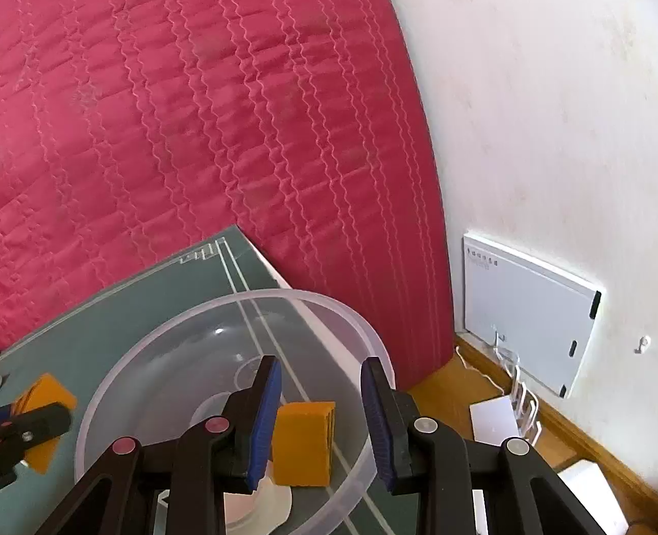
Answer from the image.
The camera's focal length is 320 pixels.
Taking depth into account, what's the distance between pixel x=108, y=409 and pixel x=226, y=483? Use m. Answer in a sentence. The distance of pixel x=108, y=409 from pixel x=226, y=483 is about 0.201 m.
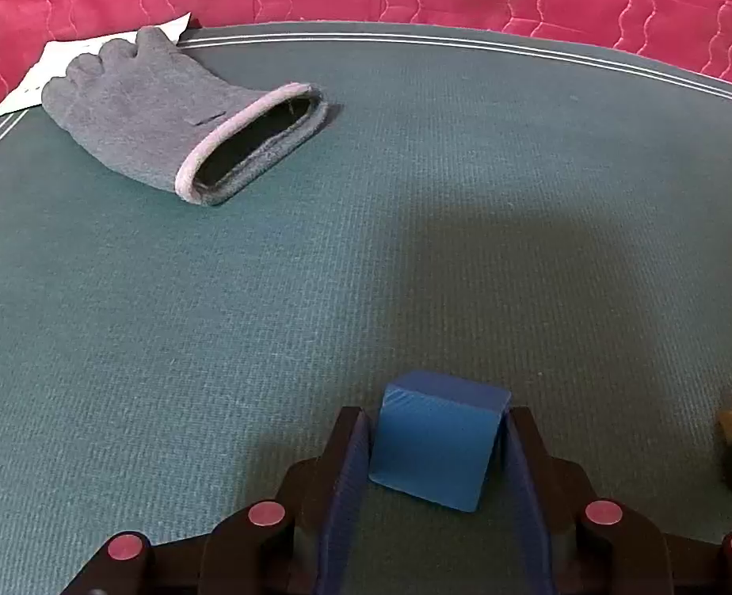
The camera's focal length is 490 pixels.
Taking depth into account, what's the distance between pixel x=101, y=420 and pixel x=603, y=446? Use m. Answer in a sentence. The distance of pixel x=101, y=420 from pixel x=603, y=446 is about 0.151 m.
